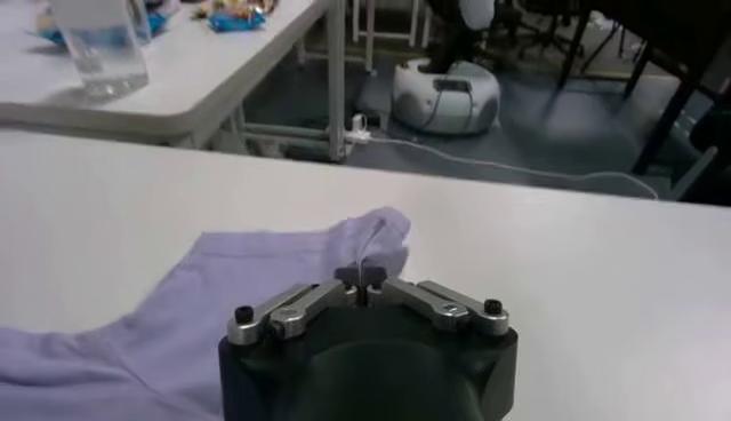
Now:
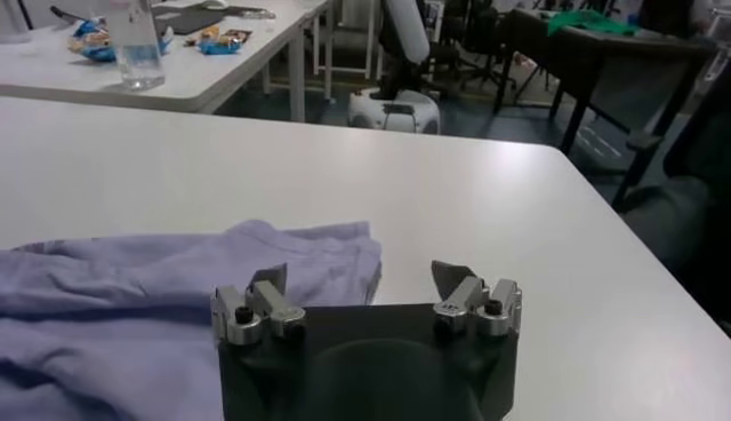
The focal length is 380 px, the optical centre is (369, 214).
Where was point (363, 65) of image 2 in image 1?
[408, 30]
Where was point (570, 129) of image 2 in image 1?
[668, 114]
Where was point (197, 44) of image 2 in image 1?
[208, 16]
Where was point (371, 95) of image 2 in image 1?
[420, 68]
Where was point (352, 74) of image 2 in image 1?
[395, 41]
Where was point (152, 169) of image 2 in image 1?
[66, 310]
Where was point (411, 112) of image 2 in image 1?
[468, 90]
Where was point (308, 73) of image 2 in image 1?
[348, 42]
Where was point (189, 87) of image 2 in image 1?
[180, 92]
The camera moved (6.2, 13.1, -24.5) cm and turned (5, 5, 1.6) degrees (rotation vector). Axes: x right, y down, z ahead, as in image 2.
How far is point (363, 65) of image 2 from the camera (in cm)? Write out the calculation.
In image 1: (408, 30)
Lens distortion: small
With the camera's turn undone = (408, 30) rotated by (-5, -5, -1.6) degrees = (369, 70)
Parallax in x = 369 − 363 = 6 px, too small to triangulate
Estimated depth ≈ 384.4 cm
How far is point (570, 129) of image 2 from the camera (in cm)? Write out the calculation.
In image 1: (668, 114)
Lens distortion: small
With the camera's turn undone = (668, 114) rotated by (-5, -5, -1.6) degrees = (611, 146)
Parallax in x = 611 − 570 = 41 px
Pixels from centre = 611 − 369 = 242 px
Depth = (focal length × move right − pixels from centre × move ahead) / parallax = (380 × 6.2 − 242 × (-24.5)) / 41 = (2356 − (-5929)) / 41 = 8285 / 41 = 202.1 cm
